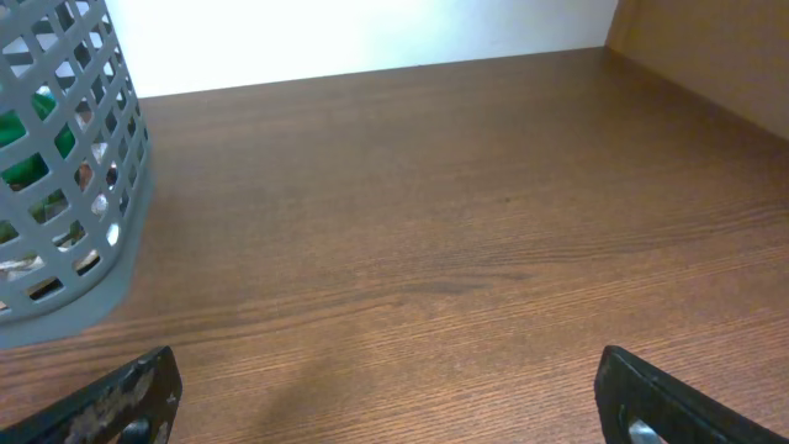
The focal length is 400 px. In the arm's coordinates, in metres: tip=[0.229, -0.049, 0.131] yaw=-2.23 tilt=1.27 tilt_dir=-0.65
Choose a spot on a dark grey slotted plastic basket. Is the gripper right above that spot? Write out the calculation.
Dark grey slotted plastic basket: at (72, 215)
Where the gripper would land: below the picture
Error right in the picture ≈ -0.190 m
Error up in the picture ≈ 0.127 m
Picture right, in the arm's axes = (cos(yaw), sin(yaw)) = (cos(-2.23), sin(-2.23)) = (-0.612, -0.790)
Picture up, in the arm's axes = (-sin(yaw), cos(yaw)) = (0.790, -0.612)
Move = error right * picture right + error up * picture up = -0.190 * (-0.612, -0.790) + 0.127 * (0.790, -0.612) = (0.217, 0.072) m
Goal = tip + move = (0.229, -0.049) + (0.217, 0.072) = (0.446, 0.023) m
Distance to move = sqrt(0.217^2 + 0.072^2) = 0.229 m
Lined up (within 0.02 m)? 0.229 >= 0.02, so no
